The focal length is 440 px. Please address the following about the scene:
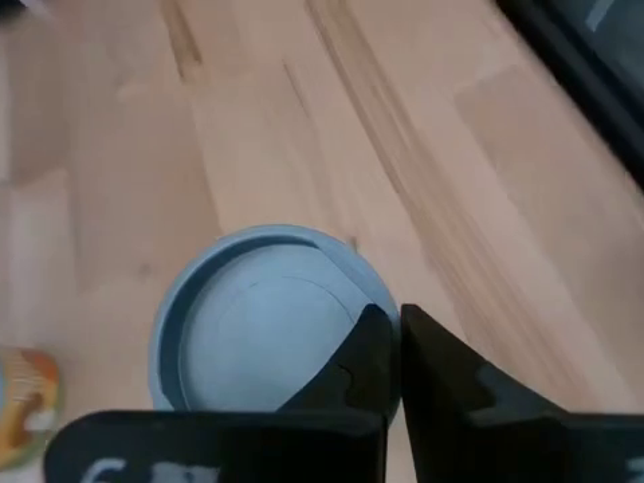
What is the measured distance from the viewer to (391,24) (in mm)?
261

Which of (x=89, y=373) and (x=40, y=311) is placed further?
(x=40, y=311)

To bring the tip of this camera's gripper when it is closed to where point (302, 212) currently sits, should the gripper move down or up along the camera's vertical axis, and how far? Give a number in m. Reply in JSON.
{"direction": "up", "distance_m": 0.036}

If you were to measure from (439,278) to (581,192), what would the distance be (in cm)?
7.7

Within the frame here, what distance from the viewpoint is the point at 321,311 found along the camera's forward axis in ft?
0.372

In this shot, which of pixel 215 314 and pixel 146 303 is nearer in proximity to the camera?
pixel 215 314

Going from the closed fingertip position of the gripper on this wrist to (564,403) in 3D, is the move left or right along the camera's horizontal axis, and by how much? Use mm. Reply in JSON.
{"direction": "right", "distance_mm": 81}

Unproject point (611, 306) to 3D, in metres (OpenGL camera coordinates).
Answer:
(0.122, -0.027, -0.174)

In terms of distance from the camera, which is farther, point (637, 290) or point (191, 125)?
point (191, 125)

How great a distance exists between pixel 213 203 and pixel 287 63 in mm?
100

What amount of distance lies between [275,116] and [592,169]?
174 mm

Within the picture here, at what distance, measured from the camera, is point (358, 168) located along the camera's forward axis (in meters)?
0.234

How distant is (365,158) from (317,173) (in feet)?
0.091

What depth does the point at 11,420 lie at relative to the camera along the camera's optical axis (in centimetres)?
21.4

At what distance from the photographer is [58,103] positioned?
0.332 metres

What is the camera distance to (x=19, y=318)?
0.272 meters

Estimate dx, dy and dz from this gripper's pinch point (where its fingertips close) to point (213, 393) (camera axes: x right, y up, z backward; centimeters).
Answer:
(-4.5, -2.0, -0.7)

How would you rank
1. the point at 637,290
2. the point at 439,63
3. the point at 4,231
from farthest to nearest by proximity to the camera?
1. the point at 4,231
2. the point at 439,63
3. the point at 637,290

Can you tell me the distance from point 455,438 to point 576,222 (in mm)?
166

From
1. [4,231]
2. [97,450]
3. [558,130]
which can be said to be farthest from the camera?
[4,231]

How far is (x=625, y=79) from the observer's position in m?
0.197

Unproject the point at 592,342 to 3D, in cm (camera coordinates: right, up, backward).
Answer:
(11.2, -4.2, -17.2)

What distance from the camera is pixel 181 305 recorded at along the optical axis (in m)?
0.120

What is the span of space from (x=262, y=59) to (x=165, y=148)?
0.084 m

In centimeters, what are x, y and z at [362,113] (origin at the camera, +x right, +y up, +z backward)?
(2.3, 7.2, -24.5)

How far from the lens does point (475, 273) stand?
197mm

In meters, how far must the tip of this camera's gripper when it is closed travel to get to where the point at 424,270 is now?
0.102
